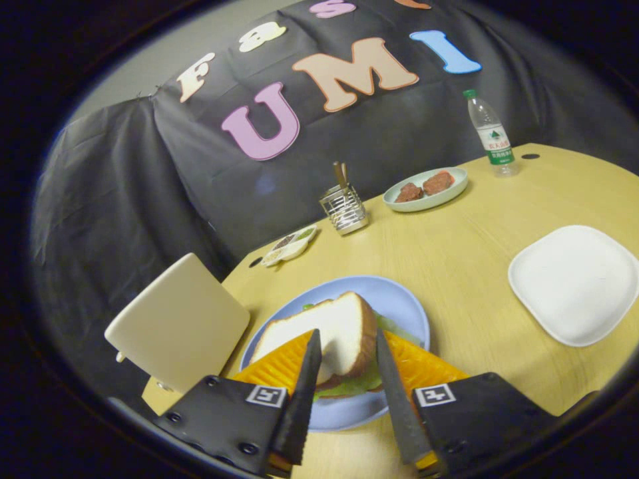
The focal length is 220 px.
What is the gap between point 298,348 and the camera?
0.116 metres

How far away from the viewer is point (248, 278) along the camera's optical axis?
58.7 centimetres

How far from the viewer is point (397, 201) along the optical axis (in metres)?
0.470

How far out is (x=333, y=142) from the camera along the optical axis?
71.2 cm

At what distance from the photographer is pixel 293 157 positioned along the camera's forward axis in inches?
30.40

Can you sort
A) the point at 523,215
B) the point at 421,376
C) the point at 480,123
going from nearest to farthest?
the point at 421,376, the point at 523,215, the point at 480,123

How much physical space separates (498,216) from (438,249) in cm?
11.6

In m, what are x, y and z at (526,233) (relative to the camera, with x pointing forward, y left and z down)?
(0.175, -0.245, -0.013)

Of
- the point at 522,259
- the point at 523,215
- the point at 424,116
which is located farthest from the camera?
the point at 424,116

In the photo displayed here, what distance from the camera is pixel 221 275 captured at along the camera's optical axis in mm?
939

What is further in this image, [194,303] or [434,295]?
[194,303]

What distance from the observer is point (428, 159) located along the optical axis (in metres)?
0.651

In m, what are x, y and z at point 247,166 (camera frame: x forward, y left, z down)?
(0.825, 0.304, -0.341)

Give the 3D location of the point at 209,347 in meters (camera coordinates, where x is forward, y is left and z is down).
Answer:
(0.243, 0.163, 0.168)

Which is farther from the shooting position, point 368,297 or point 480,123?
point 480,123

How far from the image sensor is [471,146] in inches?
22.32

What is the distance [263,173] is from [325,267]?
61.5 centimetres

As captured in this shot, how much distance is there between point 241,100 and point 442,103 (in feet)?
2.582

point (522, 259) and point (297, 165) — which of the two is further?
point (297, 165)

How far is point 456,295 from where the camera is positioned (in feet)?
0.567

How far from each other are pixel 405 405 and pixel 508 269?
0.554ft

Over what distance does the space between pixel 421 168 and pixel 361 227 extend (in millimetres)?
412

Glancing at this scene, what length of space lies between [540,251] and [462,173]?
33.4 centimetres
